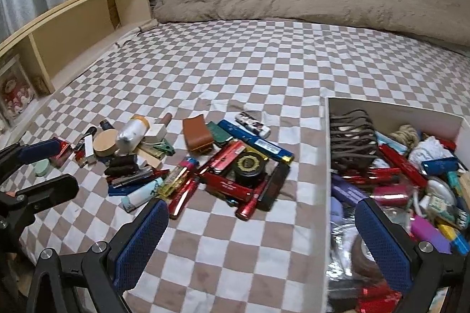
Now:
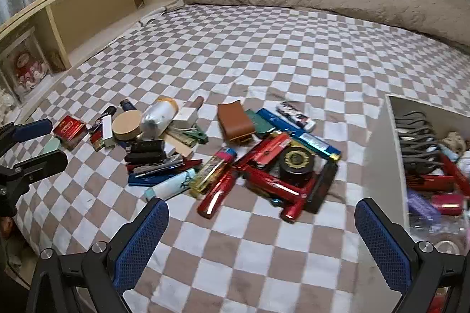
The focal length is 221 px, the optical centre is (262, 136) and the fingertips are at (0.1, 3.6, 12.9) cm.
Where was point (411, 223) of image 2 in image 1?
[347, 215]
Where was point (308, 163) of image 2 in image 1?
[258, 166]
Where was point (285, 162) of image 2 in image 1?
[238, 166]
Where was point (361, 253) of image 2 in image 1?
[310, 245]
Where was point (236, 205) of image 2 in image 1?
[197, 207]
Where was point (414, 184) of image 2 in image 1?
[356, 178]
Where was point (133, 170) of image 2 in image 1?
[112, 181]
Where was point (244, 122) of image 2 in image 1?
[204, 134]
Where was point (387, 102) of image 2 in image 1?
[326, 104]
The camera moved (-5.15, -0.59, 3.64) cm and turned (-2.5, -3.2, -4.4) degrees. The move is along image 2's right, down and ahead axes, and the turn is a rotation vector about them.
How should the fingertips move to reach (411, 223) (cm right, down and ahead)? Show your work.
Match in image 1: (347, 215)
Lens distortion: too large to triangulate
Depth by eye ~ 16.8 cm
Right of the camera ~ 14.6 cm
Down from the camera ~ 8.5 cm
Offset = (right, down, depth) - fingertips = (14.6, 8.5, 16.8) - (0.1, 3.6, 12.9) = (14.5, 4.9, 3.9) cm
Between the fingers? no
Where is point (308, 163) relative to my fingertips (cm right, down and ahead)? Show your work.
Match in image 1: (258, 166)
Lens distortion: small
Without the rotation = (258, 166) rotated by (2.5, 3.2, 4.4) degrees = (268, 156)
Disparity in x = 268 - 308 = -40 px
Pixels from centre = 268 - 262 = 6 px
Depth = (focal length * move right - pixels from centre * move ahead) / disparity = (221 * (-5.15) - 6 * 3.64) / (-40) = (-1138.15 - 21.84) / (-40) = -1159.99 / (-40) = 29.0 cm
Right of the camera = (x - centre x) * depth / focal length = (308 - 262) * 29.0 / 221 = 6.0 cm
Down from the camera = (y - centre y) * depth / focal length = (163 - 136) * 29.0 / 221 = 3.5 cm
Offset = (right, down, depth) - fingertips = (6.0, 3.5, 29.0) - (0.1, 3.6, 12.9) = (5.9, -0.1, 16.1) cm
Between the fingers? no
